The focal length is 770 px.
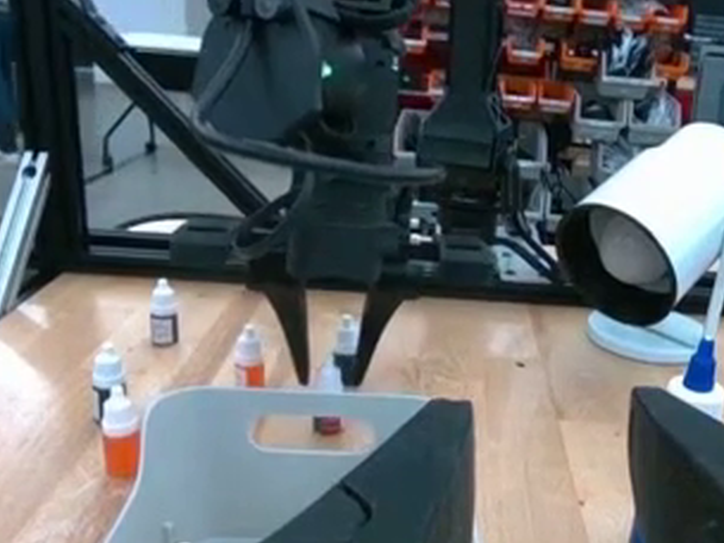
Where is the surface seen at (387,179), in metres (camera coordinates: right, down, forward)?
(0.013, -0.043, 0.365)

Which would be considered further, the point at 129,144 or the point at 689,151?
the point at 129,144

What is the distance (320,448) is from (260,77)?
223 millimetres

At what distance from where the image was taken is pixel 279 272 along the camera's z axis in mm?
434

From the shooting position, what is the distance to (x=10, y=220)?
665 mm

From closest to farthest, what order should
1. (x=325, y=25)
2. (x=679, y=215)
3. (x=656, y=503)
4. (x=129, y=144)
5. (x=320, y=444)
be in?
(x=656, y=503)
(x=325, y=25)
(x=320, y=444)
(x=679, y=215)
(x=129, y=144)

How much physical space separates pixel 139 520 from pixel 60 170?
0.45 meters

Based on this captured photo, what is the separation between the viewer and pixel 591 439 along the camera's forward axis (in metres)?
0.47

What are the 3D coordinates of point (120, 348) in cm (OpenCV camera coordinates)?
(-17.0, 5.6, 58.3)

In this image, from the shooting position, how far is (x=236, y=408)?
0.37 metres

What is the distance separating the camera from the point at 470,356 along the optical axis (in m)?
0.58

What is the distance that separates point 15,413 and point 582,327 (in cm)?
41.9

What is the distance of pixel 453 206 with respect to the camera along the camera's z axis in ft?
2.26

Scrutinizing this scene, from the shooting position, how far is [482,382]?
0.54m

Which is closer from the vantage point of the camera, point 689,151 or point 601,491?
point 601,491

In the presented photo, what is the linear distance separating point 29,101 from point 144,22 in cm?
420.2

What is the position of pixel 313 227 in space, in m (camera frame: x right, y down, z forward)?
(-0.022, -0.021, 0.382)

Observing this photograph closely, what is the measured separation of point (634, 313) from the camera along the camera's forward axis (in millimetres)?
559

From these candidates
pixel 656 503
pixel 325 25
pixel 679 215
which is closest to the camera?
pixel 656 503

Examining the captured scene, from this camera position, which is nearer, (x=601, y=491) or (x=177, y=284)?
(x=601, y=491)

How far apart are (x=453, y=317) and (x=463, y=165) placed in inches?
5.05

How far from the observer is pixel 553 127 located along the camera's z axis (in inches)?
85.42

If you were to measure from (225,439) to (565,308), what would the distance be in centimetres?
39.5
